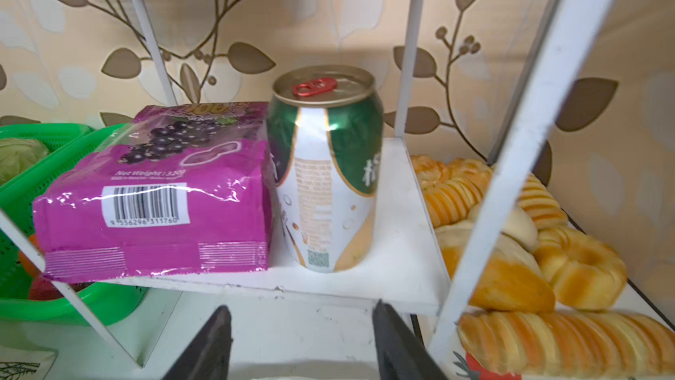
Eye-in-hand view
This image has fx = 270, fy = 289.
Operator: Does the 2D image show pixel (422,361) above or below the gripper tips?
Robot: Below
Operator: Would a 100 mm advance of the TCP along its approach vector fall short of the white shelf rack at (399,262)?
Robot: No
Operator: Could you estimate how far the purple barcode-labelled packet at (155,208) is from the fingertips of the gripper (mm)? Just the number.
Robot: 106
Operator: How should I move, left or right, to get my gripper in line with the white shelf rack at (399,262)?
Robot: right
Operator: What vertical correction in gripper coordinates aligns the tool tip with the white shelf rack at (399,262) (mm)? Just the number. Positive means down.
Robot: 53
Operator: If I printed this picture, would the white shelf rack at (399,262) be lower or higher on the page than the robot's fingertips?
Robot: Higher
